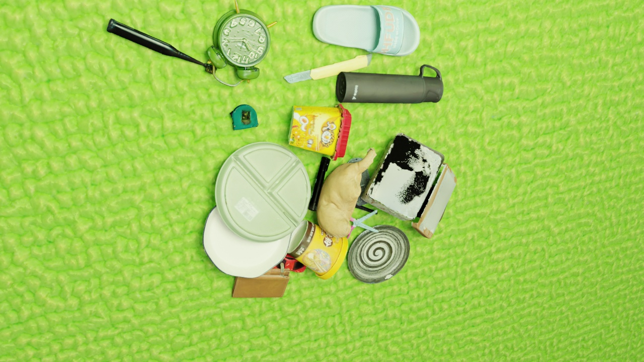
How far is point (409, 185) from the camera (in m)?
1.050
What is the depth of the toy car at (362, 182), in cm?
113.3
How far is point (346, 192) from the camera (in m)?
1.023
